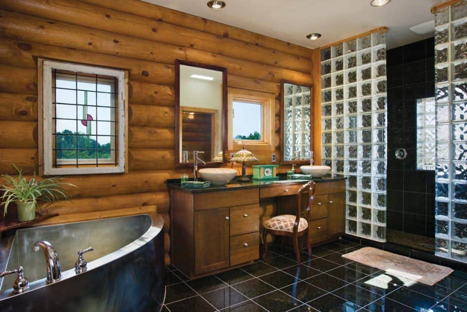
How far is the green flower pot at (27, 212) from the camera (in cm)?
218.2
